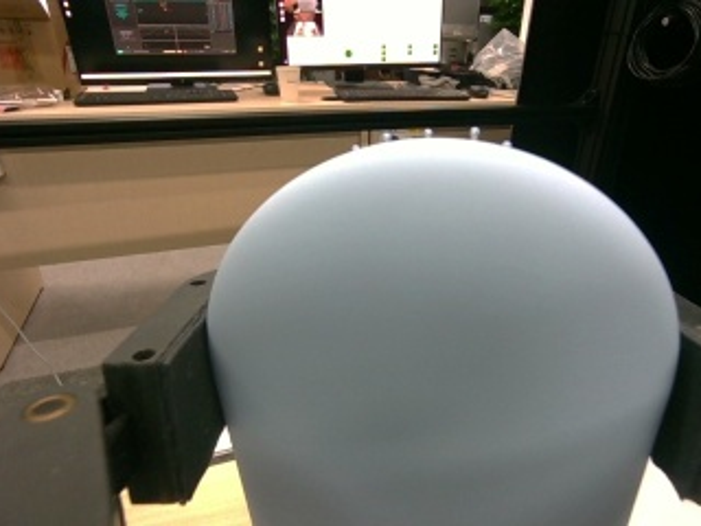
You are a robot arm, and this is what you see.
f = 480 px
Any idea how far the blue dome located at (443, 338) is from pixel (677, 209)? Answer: 1.234 m
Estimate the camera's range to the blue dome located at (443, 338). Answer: 0.065 m
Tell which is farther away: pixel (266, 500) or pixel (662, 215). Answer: pixel (662, 215)
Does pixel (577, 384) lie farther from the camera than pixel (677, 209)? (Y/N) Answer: N
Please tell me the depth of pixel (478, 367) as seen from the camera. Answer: 0.065 m
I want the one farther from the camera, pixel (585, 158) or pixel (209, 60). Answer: pixel (209, 60)
